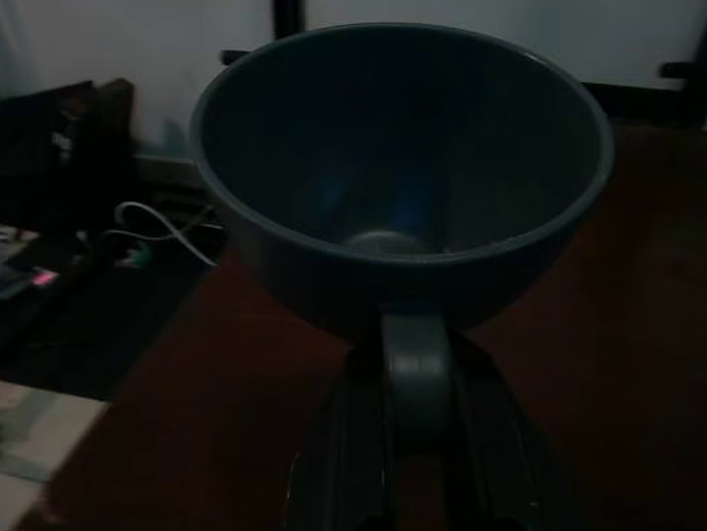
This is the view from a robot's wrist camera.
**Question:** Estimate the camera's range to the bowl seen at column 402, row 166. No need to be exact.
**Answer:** around 17 cm

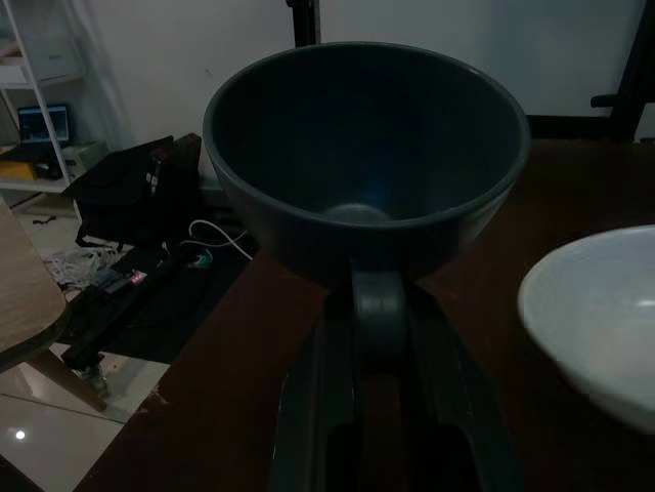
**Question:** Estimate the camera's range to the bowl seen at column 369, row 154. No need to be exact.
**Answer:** around 17 cm

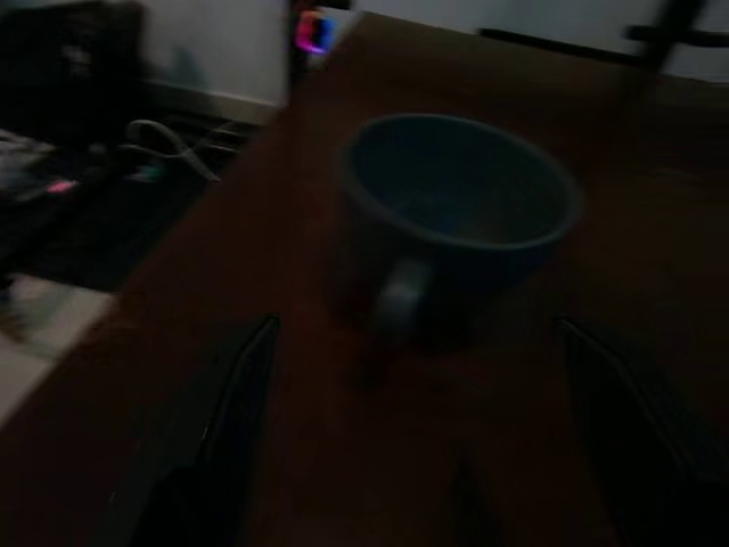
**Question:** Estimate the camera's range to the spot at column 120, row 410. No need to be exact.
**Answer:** around 16 cm

